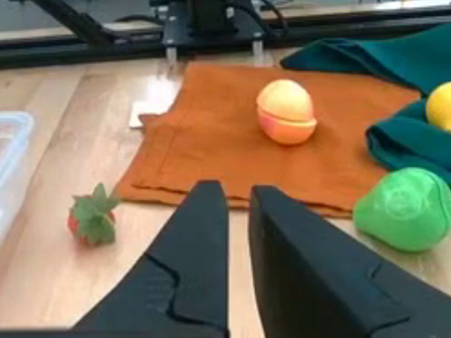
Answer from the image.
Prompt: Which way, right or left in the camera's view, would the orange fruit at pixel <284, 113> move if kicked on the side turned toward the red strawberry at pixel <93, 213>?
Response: Right

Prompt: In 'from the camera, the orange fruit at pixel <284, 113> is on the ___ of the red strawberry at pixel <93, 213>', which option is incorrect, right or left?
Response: Left

